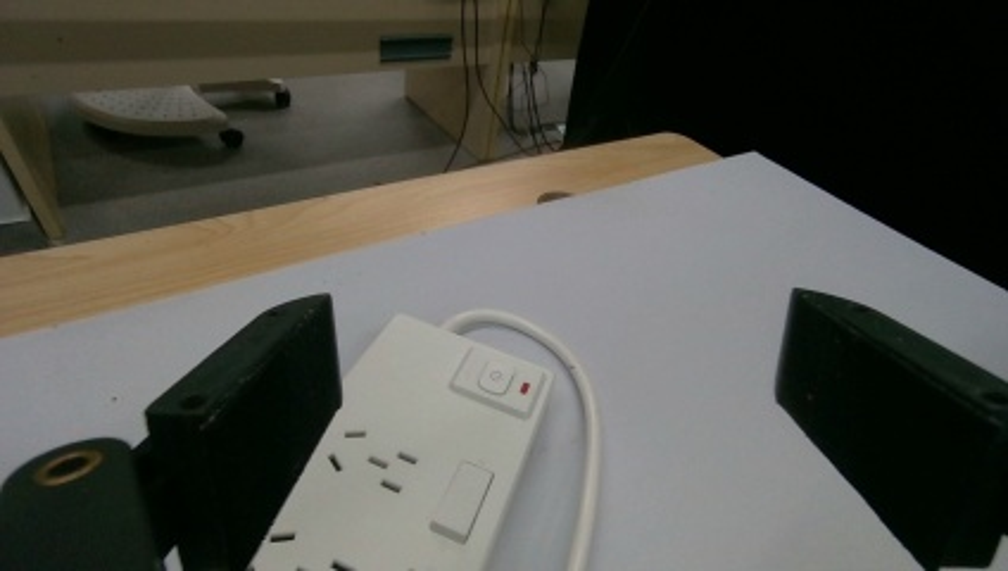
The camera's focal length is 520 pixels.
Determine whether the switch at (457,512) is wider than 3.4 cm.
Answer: no
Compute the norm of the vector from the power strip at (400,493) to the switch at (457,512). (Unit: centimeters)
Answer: 2.2 cm
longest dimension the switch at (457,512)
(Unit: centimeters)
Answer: 2.8 cm
